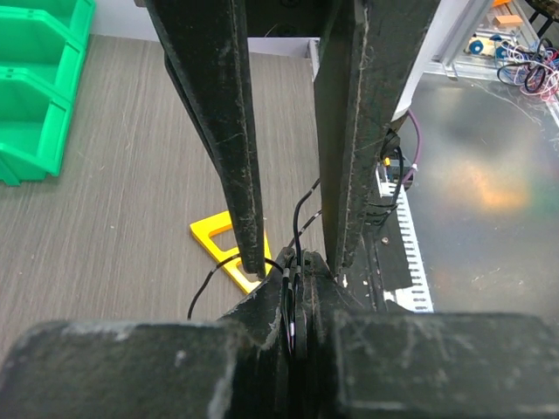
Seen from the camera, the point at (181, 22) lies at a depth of 72 mm.
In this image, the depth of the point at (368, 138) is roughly 89 mm.
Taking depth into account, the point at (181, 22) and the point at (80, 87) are 631 mm apart.
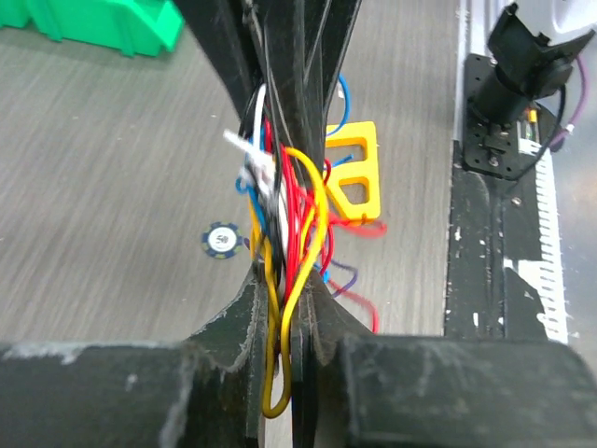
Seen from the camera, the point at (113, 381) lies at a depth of 31 mm.
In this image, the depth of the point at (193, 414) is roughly 38 mm.
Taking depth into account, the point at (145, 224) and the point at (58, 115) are 173 mm apart.
